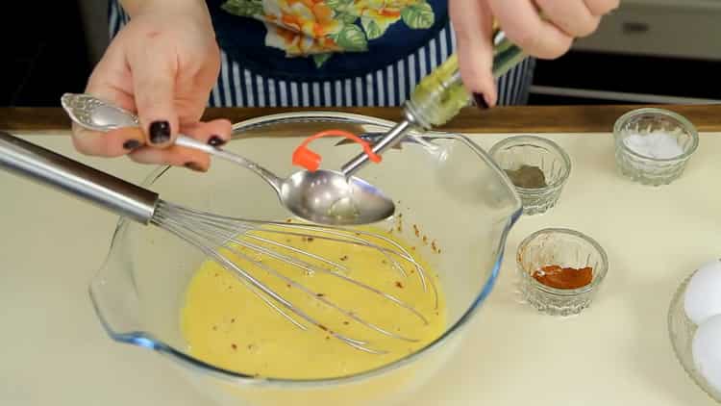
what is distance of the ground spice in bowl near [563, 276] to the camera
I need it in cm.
roughly 75.9 centimeters
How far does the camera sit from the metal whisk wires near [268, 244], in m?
roughly 0.772 meters
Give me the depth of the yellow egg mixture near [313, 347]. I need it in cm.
roughly 71.6 centimeters
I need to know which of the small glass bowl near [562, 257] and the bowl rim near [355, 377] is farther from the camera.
the small glass bowl
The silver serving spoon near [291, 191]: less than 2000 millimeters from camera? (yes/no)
yes
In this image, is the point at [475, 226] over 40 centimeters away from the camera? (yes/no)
yes
